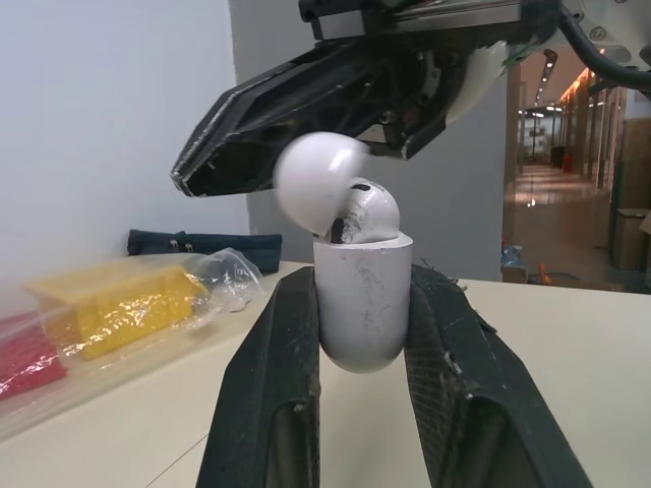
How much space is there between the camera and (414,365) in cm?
7.9

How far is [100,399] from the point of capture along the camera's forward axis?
0.363 metres

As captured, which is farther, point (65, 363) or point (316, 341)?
point (65, 363)

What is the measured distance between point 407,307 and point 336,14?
3.83 inches

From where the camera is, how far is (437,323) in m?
0.070

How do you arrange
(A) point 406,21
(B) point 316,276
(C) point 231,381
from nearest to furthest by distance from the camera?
(C) point 231,381
(B) point 316,276
(A) point 406,21

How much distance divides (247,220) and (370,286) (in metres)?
0.864

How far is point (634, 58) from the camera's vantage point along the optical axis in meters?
0.186

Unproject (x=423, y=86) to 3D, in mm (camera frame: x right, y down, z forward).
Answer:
(35, -59, 146)

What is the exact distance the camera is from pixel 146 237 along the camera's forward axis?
644 millimetres

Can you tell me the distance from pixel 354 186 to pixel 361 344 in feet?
0.103

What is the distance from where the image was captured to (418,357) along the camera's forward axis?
7.6 cm

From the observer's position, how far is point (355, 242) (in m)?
0.078

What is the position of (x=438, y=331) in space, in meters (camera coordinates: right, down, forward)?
(0.019, 0.015, 0.068)

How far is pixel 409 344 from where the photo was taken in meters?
0.083

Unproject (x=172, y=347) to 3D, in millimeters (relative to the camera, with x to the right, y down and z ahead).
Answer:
(-173, 112, 441)

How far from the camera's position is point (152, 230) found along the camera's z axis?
0.713 meters

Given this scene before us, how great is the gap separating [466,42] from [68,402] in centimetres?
41.4

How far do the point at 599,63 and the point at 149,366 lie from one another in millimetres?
439

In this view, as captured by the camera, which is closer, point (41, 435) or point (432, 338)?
point (432, 338)

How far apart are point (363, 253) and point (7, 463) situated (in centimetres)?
35.6

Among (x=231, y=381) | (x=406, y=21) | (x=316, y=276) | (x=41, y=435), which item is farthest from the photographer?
(x=41, y=435)

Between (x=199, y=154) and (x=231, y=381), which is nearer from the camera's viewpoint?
(x=231, y=381)
